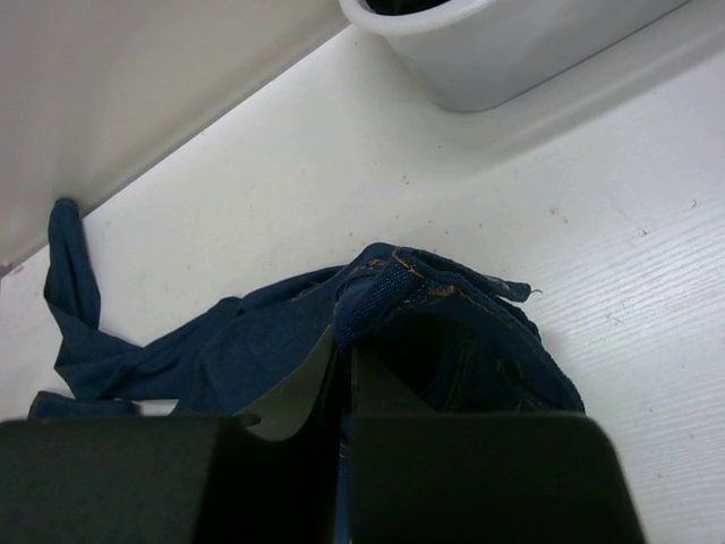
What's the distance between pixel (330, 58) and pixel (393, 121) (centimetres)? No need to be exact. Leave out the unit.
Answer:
15
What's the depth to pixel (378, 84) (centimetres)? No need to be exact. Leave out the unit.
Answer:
49
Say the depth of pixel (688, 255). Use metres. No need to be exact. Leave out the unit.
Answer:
0.31
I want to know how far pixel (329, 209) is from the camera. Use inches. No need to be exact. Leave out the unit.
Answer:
19
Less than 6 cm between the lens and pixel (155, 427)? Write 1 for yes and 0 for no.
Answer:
1
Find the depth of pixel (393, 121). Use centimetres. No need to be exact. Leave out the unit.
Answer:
47
